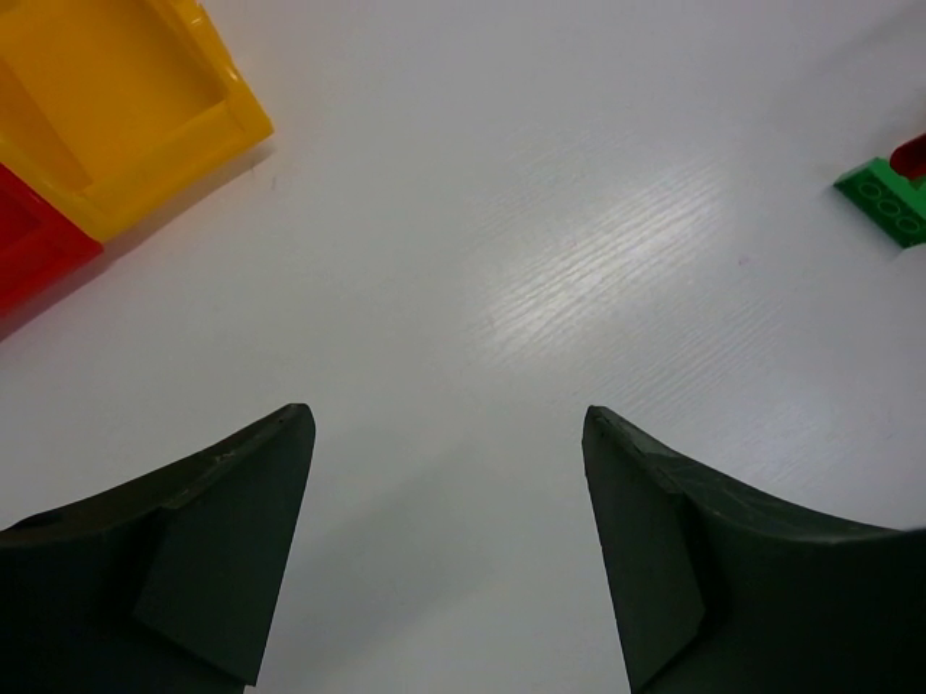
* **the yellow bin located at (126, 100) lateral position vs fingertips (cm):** left by 20
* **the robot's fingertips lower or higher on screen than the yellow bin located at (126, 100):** lower
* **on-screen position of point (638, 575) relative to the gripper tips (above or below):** below
